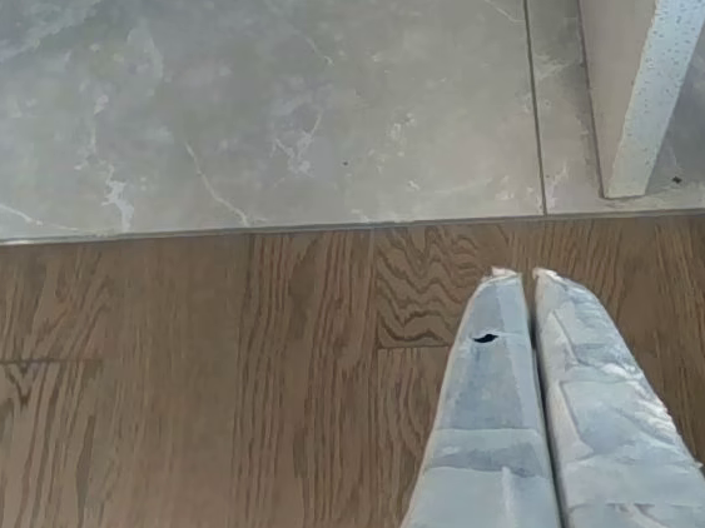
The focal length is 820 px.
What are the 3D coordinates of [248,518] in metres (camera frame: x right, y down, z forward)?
(-0.090, 0.226, 0.714)

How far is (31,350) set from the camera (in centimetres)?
82.0

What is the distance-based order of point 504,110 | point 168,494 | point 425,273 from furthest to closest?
point 504,110, point 425,273, point 168,494

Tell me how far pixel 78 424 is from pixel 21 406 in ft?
0.198

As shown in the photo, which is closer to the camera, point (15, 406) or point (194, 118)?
point (15, 406)

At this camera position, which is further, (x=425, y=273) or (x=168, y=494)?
(x=425, y=273)

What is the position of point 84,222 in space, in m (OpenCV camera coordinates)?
(-0.273, -0.040, 0.886)

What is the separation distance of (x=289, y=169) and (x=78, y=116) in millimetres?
252

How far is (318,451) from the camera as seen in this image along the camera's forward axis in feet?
2.412

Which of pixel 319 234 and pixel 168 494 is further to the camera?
pixel 319 234

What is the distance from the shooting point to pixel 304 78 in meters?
0.948

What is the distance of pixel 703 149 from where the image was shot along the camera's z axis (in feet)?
2.725

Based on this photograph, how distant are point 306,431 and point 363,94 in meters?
0.389

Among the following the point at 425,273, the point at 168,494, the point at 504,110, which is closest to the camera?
the point at 168,494

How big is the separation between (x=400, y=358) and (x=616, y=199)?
0.917ft

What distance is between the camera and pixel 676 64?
0.632 meters

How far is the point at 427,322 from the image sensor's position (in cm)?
78.3

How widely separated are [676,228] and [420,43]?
0.364 m

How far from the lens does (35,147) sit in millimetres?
942

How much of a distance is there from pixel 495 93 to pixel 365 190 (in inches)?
7.40

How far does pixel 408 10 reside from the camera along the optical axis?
0.979 metres

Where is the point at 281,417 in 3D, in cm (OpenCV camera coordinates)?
(-6.4, 14.3, 75.5)

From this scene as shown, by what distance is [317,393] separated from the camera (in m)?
0.762
